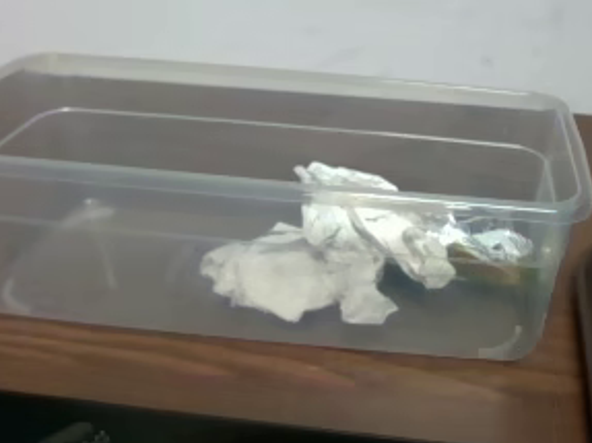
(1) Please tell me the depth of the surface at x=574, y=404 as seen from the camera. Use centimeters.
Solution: I'd say 29.5 cm.
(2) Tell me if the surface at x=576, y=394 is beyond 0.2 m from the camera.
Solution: yes
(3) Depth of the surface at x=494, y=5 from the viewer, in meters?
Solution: Maybe 0.527 m.
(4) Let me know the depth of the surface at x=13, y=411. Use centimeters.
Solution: 26.7 cm or so.
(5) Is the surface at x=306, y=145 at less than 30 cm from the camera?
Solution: no
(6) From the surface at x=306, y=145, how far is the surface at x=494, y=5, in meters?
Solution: They're about 0.236 m apart.
